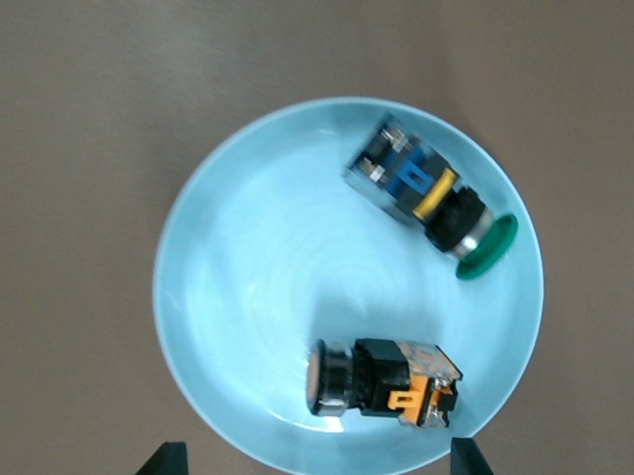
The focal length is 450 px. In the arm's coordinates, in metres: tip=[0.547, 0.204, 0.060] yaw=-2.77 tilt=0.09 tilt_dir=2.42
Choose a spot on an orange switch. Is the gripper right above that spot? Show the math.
Orange switch: pixel (375, 377)
Where the gripper would land: (323, 410)
Offset right in the picture ≈ 0.023 m
Offset up in the picture ≈ 0.012 m
Picture right, in the arm's axes = (cos(yaw), sin(yaw)) = (cos(-2.77), sin(-2.77)) = (-0.932, -0.363)
Picture up, in the arm's axes = (-sin(yaw), cos(yaw)) = (0.363, -0.932)
Move = offset right × picture right + offset up × picture up = 0.023 × (-0.932, -0.363) + 0.012 × (0.363, -0.932) = (-0.017, -0.020) m
Target = tip + move = (0.547, 0.204) + (-0.017, -0.020) = (0.530, 0.184) m
Distance to move = √((-0.017)² + (-0.020)²) = 0.026 m
Lined up (within 0.02 m)? 0.026 ≥ 0.02, so no
